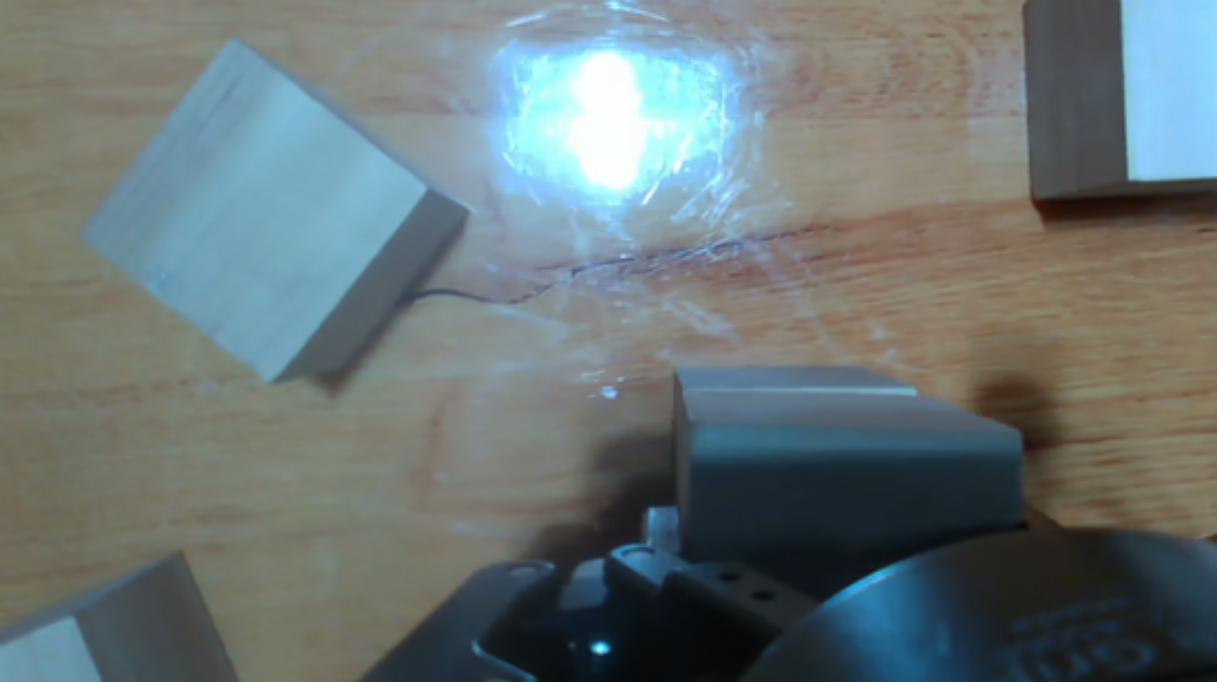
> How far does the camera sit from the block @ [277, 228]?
approx. 23.8 cm
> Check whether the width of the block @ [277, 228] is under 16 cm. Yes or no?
yes
